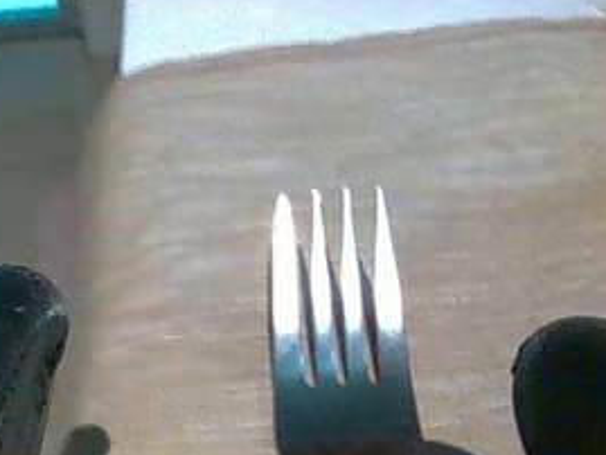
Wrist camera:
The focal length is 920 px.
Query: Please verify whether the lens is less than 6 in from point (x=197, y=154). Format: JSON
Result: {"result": false}
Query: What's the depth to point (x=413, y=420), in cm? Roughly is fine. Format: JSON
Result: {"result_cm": 15}
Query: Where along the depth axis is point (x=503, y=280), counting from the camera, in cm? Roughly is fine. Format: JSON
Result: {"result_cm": 19}
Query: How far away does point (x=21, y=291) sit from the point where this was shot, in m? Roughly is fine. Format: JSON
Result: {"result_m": 0.09}
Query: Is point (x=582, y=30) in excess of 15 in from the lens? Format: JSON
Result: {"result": false}
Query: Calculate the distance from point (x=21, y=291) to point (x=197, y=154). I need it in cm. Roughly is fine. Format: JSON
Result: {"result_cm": 14}
